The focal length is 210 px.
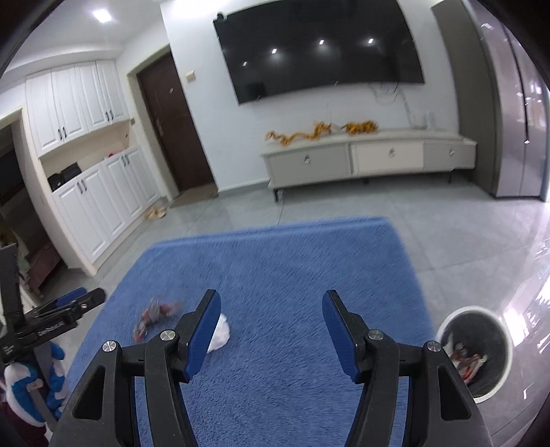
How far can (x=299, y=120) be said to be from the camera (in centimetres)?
147.6

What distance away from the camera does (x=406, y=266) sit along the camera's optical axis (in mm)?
263

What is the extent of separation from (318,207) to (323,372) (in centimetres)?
133.5

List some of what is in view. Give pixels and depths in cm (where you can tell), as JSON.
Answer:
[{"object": "wrapper", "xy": [155, 318], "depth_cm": 28.7}, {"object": "round bin", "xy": [476, 347]}]

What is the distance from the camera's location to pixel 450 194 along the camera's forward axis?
3.751 ft

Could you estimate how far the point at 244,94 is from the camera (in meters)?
1.360

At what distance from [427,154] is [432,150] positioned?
0.063 metres

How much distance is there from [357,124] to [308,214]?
79.9 centimetres

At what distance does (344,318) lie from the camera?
90 mm

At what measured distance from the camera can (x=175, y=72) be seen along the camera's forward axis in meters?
1.762

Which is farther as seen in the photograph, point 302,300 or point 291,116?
point 291,116

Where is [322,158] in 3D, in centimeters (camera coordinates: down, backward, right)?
(-57.5, -139.0, 35.9)

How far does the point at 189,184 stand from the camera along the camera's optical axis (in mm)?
2707

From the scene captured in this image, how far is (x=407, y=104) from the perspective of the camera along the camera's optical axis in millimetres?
1191

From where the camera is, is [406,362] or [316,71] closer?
[406,362]

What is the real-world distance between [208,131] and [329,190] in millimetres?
1184

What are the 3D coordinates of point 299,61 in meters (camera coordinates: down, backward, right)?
(-1.325, -1.143, 0.207)

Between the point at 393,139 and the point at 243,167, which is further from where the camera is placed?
the point at 243,167
